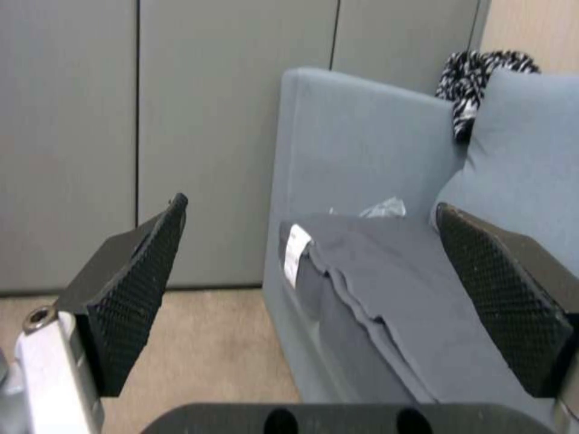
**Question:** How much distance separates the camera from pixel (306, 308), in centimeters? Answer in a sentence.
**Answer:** Pixel (306, 308) lies at roughly 53.6 cm from the camera.

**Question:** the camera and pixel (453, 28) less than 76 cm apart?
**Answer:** no

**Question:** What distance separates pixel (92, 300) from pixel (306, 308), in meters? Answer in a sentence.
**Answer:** Pixel (92, 300) and pixel (306, 308) are 0.480 m apart.

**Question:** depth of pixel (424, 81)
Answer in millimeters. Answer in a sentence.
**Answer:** Along the camera's viewing axis, pixel (424, 81) is 1066 mm out.

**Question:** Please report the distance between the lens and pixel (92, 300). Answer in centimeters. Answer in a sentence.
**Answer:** From the viewpoint of this photo, pixel (92, 300) is 7.5 cm away.

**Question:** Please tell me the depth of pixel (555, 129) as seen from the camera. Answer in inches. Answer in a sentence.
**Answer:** In this image, the depth of pixel (555, 129) is roughly 24.1 in.

